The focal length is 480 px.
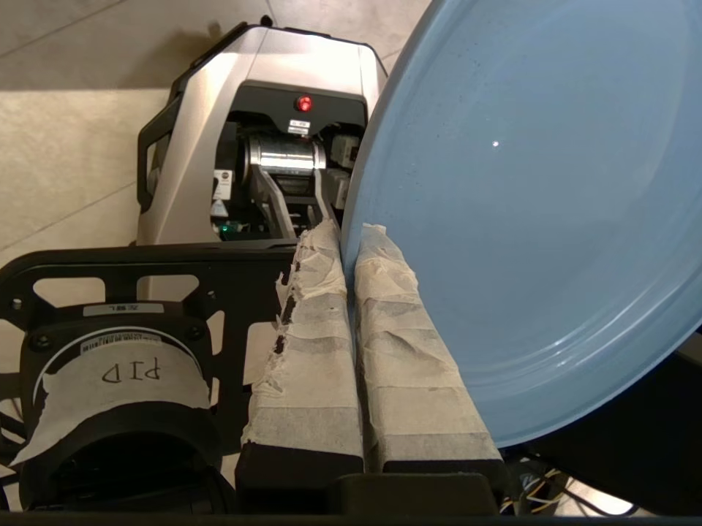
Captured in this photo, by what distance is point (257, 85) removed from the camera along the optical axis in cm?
83.3

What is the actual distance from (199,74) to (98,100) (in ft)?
1.000

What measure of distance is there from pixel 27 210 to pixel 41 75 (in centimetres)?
28.6

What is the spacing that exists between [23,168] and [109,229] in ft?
0.701

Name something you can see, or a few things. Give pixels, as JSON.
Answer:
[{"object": "plate", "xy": [561, 220]}]

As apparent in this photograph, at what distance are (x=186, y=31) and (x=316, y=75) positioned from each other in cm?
31.4

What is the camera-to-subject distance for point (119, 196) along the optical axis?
104.0cm

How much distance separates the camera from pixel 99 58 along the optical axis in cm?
90.9

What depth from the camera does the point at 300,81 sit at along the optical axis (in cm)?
87.0

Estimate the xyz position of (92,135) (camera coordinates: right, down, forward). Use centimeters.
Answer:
(-54.9, -27.2, 96.3)

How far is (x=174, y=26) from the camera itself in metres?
0.945

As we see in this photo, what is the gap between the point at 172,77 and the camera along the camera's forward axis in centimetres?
98.4

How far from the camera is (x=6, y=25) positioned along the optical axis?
826 millimetres

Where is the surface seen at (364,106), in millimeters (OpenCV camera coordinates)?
(25, -309, 948)

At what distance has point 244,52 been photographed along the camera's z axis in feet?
2.677
